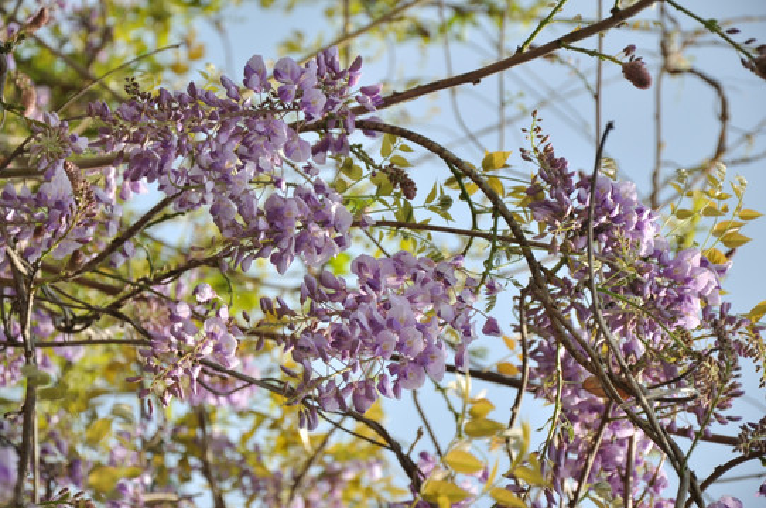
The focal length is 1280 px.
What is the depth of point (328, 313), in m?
1.022
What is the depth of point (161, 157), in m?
1.047
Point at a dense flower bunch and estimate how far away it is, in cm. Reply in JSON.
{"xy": [248, 155], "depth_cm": 102.5}
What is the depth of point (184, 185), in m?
1.066
